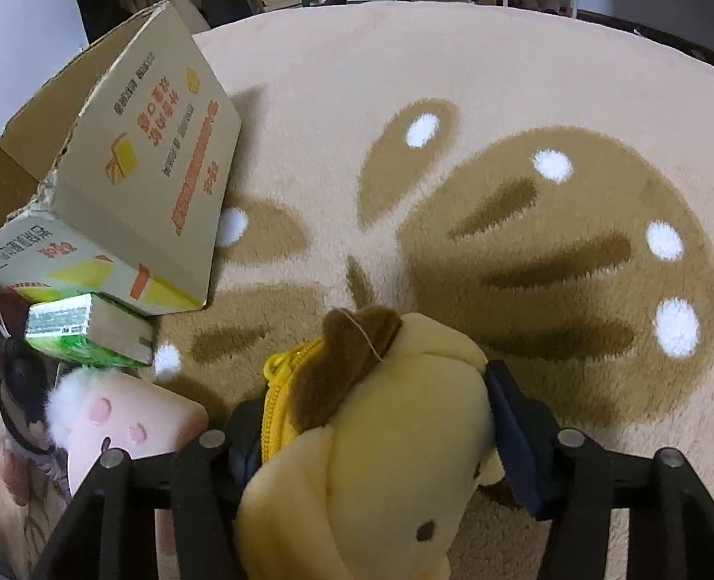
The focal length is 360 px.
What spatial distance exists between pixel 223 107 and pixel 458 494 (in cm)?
23.9

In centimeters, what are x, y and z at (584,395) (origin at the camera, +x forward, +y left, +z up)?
(12.0, -8.8, -4.3)

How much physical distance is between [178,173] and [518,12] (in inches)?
12.65

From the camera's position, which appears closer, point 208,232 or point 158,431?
point 158,431

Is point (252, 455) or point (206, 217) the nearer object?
point (252, 455)

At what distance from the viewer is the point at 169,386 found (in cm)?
17.6

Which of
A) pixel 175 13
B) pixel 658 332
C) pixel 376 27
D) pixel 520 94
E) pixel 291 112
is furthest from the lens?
pixel 376 27

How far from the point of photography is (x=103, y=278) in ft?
0.45

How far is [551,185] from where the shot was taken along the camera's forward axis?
158 millimetres

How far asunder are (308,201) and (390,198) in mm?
46

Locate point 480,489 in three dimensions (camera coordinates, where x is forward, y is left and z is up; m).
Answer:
(0.120, -0.046, -0.078)

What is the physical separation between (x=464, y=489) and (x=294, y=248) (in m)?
0.14

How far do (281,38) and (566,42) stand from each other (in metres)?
0.27

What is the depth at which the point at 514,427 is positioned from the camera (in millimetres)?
78

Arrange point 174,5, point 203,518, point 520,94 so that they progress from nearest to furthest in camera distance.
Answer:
point 203,518, point 520,94, point 174,5

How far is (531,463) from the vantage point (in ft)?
0.22

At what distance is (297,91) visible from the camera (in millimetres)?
244

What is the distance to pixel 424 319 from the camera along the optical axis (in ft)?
0.35

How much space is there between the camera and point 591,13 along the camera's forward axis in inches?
28.52

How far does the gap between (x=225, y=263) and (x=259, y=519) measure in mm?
157

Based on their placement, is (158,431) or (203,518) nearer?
(203,518)

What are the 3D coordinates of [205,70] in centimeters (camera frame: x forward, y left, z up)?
(18.0, 9.6, 13.1)

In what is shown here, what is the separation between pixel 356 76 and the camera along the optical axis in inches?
9.22
